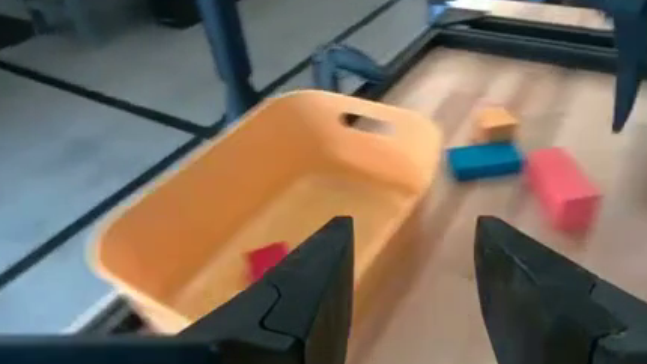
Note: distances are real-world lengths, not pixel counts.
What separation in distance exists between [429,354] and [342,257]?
8.97 inches

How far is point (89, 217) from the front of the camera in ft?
5.960

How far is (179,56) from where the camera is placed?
2.847m

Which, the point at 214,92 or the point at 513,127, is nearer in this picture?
the point at 513,127

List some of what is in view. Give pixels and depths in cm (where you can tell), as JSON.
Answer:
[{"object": "yellow tray", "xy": [267, 206], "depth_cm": 39.6}, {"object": "red block", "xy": [267, 262]}]

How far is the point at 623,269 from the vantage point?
0.306 meters

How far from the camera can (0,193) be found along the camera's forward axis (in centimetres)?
201.8

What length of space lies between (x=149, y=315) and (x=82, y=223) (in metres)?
1.719

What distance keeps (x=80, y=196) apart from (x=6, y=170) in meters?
0.461

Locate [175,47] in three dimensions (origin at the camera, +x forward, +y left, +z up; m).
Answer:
(2.958, 0.870, 0.803)

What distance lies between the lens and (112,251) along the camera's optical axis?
0.947ft

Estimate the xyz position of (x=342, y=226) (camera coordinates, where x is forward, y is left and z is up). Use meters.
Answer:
(0.099, -0.004, -0.009)

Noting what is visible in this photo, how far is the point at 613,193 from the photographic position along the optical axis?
0.360 metres

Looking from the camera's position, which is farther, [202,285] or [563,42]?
[563,42]

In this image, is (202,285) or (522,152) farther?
(522,152)

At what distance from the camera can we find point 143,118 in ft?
7.637

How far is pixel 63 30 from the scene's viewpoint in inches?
135.46

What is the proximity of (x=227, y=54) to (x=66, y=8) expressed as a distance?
1803 mm
